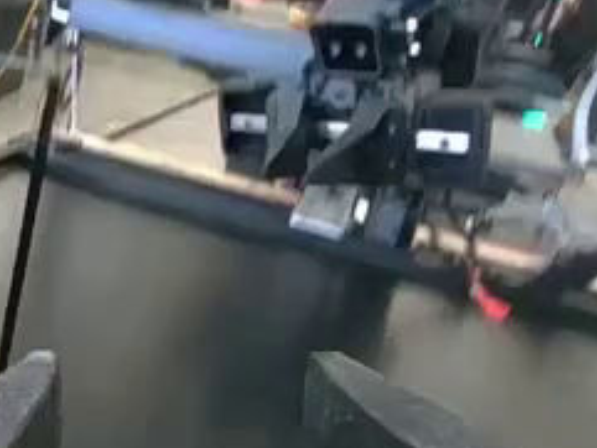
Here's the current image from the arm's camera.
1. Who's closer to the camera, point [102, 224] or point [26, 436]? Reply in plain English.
Point [26, 436] is the nearer one.
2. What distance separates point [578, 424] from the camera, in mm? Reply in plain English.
That's 567 mm.
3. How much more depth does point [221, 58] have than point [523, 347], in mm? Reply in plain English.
Around 504 mm deeper.
